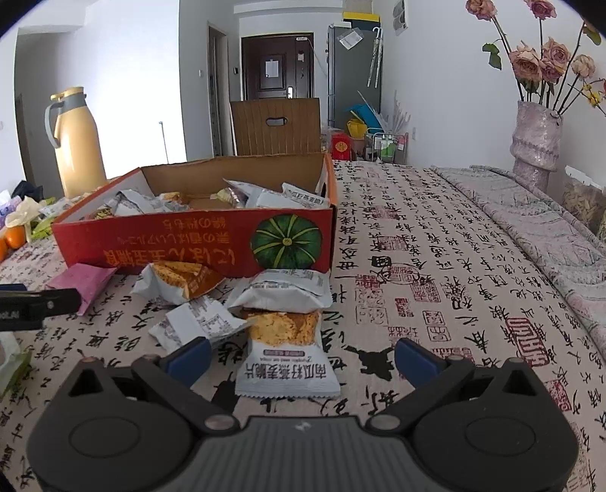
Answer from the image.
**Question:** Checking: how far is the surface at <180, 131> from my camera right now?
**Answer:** 8 ft

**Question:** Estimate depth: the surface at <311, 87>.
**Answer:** 13 ft

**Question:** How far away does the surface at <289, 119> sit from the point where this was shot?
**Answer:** 4 ft

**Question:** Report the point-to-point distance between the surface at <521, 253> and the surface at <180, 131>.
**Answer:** 10 ft

